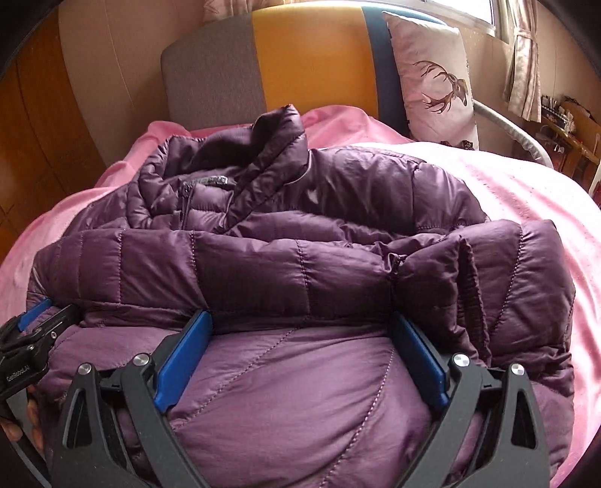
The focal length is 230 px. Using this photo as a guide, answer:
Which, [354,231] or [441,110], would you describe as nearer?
[354,231]

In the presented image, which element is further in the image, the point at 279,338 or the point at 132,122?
the point at 132,122

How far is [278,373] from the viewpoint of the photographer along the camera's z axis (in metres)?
0.076

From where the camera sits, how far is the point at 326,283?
0.310 ft

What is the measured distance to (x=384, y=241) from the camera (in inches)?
4.53

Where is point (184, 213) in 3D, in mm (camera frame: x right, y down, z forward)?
(-82, -27, 147)

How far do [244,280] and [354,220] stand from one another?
0.218ft

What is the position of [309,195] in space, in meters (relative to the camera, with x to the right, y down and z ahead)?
(0.005, -0.032, 0.131)

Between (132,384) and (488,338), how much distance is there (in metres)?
0.133

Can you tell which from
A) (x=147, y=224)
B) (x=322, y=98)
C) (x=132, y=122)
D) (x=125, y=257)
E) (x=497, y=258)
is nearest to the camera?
(x=497, y=258)

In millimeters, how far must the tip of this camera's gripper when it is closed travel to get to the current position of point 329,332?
38

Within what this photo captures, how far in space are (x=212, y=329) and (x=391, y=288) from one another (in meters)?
0.084

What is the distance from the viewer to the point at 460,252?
7.6 cm

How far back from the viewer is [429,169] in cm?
12.5

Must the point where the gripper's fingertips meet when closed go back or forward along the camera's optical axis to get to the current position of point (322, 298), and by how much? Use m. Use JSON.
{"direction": "back", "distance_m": 0.034}

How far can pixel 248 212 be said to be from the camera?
0.451 ft

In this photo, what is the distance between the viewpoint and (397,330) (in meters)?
0.090

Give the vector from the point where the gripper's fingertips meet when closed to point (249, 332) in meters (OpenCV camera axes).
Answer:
(-0.024, 0.000, -0.033)

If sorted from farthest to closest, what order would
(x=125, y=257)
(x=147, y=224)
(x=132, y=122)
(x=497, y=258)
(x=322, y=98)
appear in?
(x=132, y=122)
(x=322, y=98)
(x=147, y=224)
(x=125, y=257)
(x=497, y=258)

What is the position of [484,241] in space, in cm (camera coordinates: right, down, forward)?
(8.3, -0.5, 8.0)

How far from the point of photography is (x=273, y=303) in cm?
9.6

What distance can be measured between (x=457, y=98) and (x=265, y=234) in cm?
79.0

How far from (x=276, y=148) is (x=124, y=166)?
55.0 centimetres

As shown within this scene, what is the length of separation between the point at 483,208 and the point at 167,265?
0.223 meters

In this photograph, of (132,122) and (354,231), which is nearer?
(354,231)

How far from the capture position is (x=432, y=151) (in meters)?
0.203

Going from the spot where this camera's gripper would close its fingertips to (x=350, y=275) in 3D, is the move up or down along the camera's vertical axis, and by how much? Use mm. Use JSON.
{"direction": "up", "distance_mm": 26}
